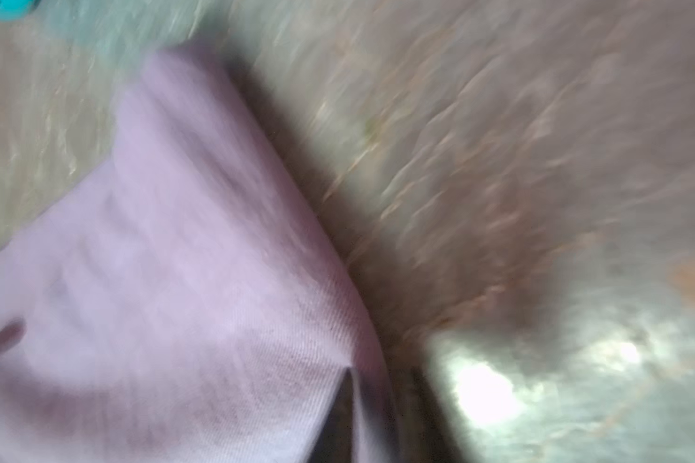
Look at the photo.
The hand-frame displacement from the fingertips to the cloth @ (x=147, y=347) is 98 millimeters left, 21 millimeters down and 33 millimeters forward.
